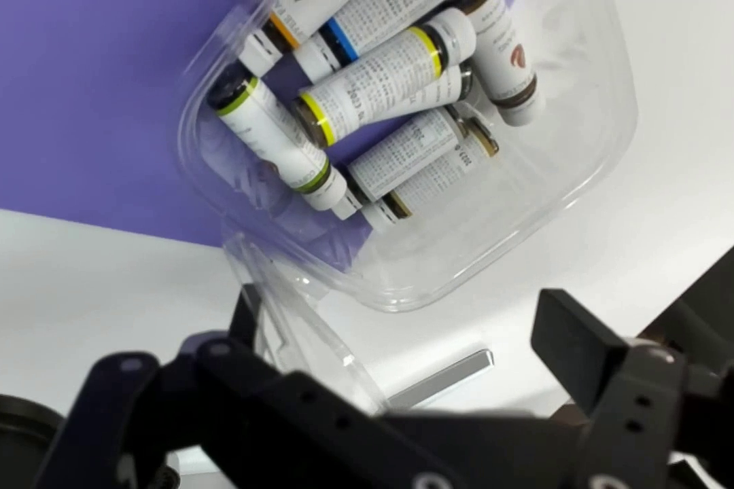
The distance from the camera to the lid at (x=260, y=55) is 0.202 meters.
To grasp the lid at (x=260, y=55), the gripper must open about 0.014 meters.
